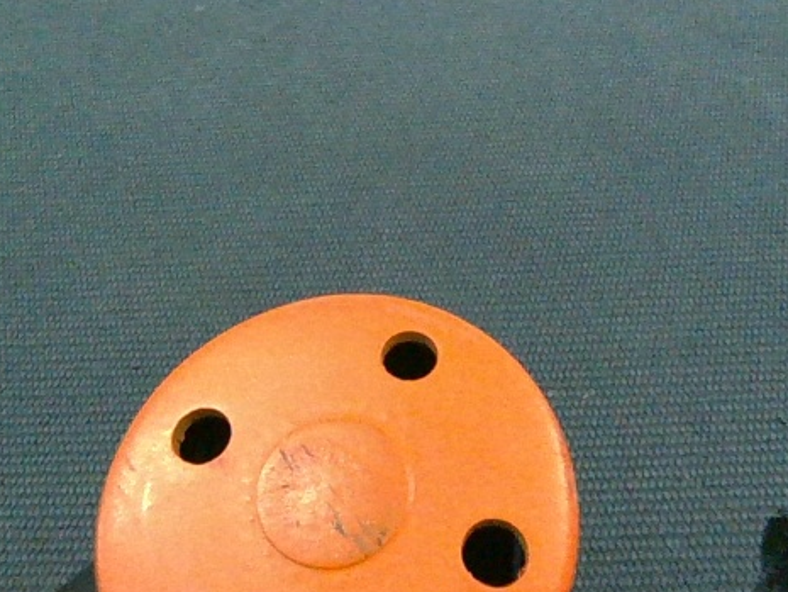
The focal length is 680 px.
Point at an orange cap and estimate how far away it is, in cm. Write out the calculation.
Pixel: (338, 547)
Edge pixels: (99, 522), (578, 522)
Size in the image = 578 - 99 = 479 px
Physical size: about 4.9 cm
Distance = focal length * physical size / size in the image = 680 * 4.9 / 479 = 7.0 cm
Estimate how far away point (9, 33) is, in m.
0.250
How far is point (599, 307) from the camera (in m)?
0.168
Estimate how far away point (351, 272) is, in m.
0.177
